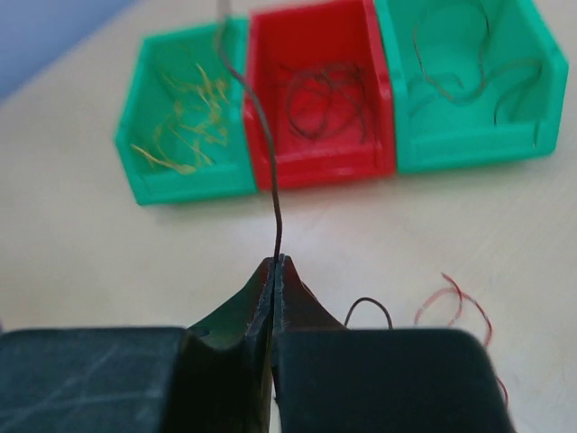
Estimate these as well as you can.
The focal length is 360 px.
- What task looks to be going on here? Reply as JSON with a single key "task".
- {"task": "sorting cords or strings into bins"}
- Find the distance between the green bin at pixel (469,149) and the camera. Give it in inches.
- 10.9in
- is the surface at (58,23) closer than 52in to the camera
Reply YES or NO.
- YES
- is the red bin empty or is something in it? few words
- not empty, some strands inside
- Is the camera closer to the surface at (51,377) than to the surface at (344,313)? Reply YES or NO.
- YES
- How far is the red bin at pixel (320,162) from me, looking through this camera? Give it in inches.
- 11.7in
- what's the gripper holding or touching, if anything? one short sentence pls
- The gripper is holding a thin dark cord between its fingertips.
